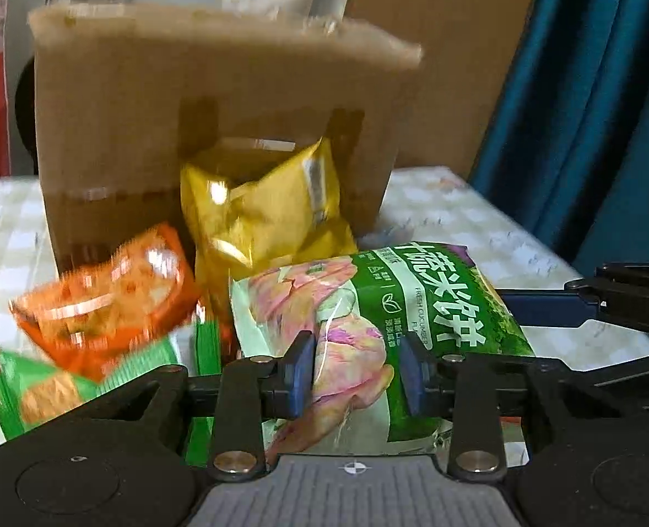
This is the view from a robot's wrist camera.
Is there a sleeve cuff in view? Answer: No
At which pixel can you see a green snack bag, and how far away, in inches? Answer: (409, 311), 5.0 in
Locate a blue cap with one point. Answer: Blue cap not found
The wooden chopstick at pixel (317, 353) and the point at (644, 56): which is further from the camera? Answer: Not in this picture
